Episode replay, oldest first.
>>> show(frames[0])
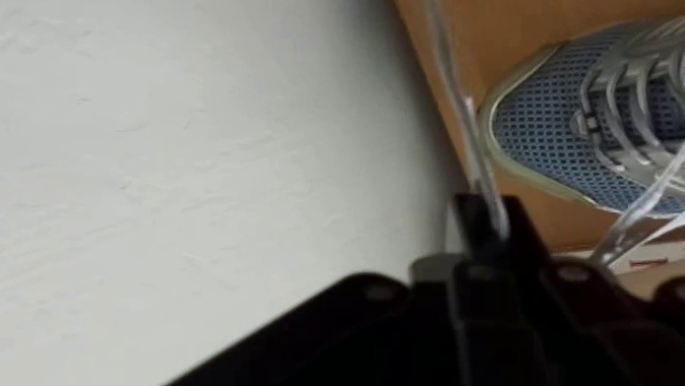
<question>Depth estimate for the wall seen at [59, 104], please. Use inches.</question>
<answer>14.5</answer>
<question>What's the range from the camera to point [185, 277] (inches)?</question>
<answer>15.4</answer>
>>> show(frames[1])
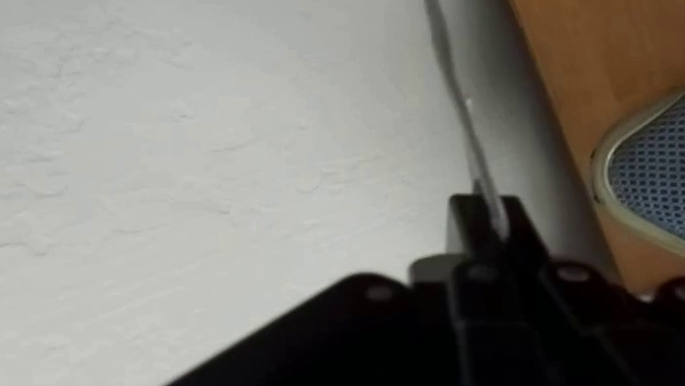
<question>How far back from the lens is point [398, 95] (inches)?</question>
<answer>16.8</answer>
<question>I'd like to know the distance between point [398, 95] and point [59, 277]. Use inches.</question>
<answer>8.5</answer>
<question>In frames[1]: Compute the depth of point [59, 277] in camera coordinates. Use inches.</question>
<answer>11.9</answer>
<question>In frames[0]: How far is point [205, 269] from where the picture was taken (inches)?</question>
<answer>15.8</answer>
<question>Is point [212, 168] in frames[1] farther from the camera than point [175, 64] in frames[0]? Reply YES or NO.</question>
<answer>NO</answer>
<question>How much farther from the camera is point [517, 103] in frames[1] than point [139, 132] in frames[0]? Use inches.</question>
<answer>3.2</answer>
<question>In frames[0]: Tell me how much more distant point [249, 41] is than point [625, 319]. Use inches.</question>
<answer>13.5</answer>
